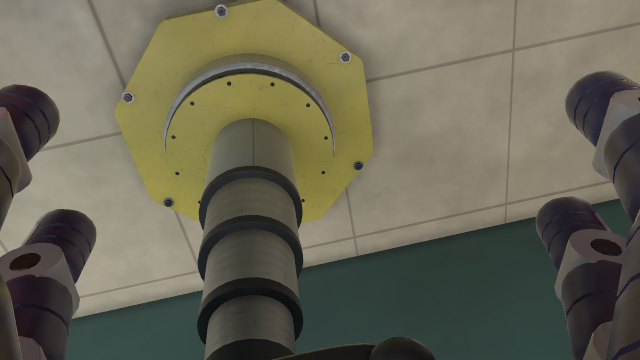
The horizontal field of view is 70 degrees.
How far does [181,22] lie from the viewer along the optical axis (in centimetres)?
92.0

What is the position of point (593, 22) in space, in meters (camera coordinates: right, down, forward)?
(0.648, -0.373, 1.079)

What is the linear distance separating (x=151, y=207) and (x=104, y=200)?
11.3cm

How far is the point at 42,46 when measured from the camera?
95.2cm

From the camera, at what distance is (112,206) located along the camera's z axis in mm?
1158

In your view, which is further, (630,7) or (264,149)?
(630,7)

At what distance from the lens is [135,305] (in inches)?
52.16

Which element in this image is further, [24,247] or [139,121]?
[139,121]

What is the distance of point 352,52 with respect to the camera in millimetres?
996

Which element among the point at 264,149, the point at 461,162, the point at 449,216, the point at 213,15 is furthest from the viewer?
the point at 449,216

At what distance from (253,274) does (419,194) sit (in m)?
0.800

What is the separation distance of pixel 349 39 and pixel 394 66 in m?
0.127

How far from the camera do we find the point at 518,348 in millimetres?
996

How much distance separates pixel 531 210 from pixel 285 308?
1038 millimetres

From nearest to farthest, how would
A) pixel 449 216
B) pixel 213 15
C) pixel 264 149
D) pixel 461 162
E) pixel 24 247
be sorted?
pixel 24 247 < pixel 264 149 < pixel 213 15 < pixel 461 162 < pixel 449 216

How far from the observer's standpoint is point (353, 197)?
4.064ft

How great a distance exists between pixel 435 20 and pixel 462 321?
27.66 inches

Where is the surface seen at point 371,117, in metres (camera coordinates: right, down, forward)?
(0.127, -0.155, 1.128)

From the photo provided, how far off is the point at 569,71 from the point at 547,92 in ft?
0.226

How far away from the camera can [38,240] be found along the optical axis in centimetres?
18.9

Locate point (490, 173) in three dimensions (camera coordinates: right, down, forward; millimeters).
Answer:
(470, -18, 1257)

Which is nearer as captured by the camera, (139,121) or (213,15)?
(213,15)

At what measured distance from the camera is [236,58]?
93.3 cm
